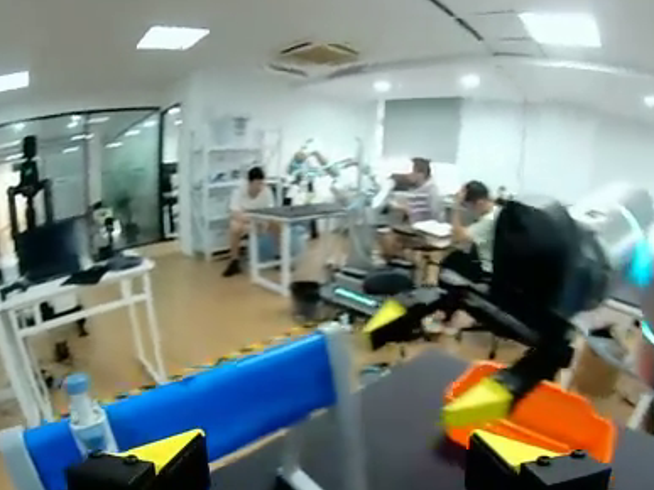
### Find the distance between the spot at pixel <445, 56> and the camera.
About 353.9 cm

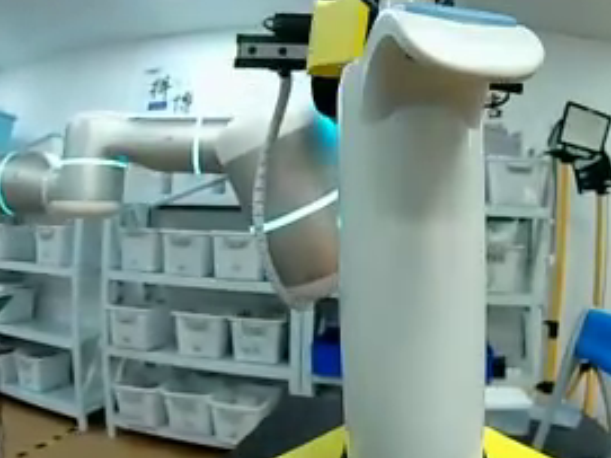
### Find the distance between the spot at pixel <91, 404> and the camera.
About 260.8 cm

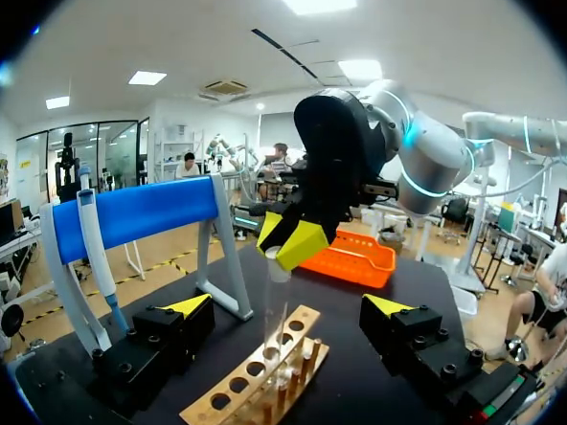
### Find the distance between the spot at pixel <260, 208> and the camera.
About 206.4 cm

